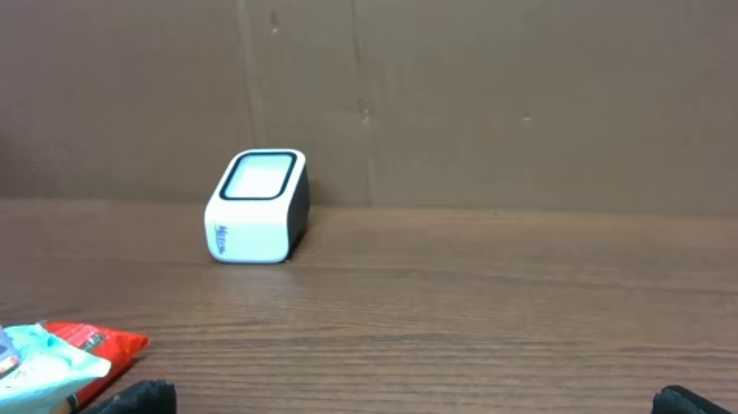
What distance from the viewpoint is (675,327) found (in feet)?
1.250

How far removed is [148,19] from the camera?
25.34 inches

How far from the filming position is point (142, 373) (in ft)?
1.281

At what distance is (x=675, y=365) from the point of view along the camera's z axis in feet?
1.124

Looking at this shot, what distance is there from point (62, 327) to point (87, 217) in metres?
0.345

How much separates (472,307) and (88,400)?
0.301 m

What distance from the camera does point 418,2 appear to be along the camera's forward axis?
55.3 cm

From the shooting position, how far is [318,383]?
14.26 inches

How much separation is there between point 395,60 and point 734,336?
43.3cm

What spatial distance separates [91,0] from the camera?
2.146 feet

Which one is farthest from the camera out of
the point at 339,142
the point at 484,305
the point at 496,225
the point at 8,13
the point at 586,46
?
the point at 8,13

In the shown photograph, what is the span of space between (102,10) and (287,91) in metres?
0.252

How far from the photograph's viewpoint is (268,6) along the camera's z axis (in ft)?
1.961

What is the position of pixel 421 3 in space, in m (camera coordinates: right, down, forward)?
(0.059, -0.223, 0.553)

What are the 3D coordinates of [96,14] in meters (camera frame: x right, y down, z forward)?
(-0.337, -0.239, 0.660)

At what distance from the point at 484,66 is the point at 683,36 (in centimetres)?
20.7

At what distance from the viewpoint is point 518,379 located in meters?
0.345

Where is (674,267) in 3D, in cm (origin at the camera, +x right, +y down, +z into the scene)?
(30.0, 5.9, 46.3)

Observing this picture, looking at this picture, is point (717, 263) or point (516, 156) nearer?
point (717, 263)

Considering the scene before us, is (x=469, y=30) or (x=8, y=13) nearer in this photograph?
(x=469, y=30)

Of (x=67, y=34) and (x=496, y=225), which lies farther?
(x=67, y=34)

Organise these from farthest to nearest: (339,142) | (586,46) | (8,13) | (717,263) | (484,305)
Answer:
(8,13)
(339,142)
(586,46)
(717,263)
(484,305)

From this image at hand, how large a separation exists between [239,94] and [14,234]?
33.2cm
